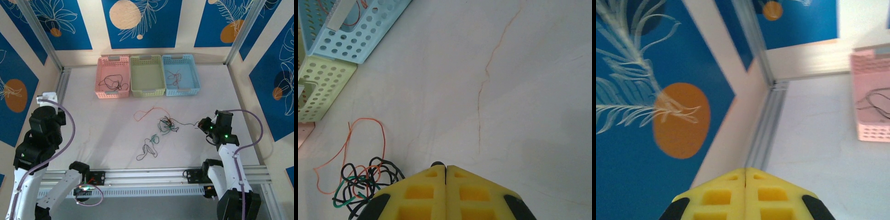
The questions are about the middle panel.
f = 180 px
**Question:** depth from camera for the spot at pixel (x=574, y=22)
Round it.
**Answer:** The spot at pixel (x=574, y=22) sits about 14 cm away.

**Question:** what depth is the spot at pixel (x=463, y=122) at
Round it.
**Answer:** Depth: 20 cm.

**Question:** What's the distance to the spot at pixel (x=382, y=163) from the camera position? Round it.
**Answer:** Its depth is about 25 cm.

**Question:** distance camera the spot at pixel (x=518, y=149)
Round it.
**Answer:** About 16 cm from the camera.

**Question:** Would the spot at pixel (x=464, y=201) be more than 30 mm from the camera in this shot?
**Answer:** yes

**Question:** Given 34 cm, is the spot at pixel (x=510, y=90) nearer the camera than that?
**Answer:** yes

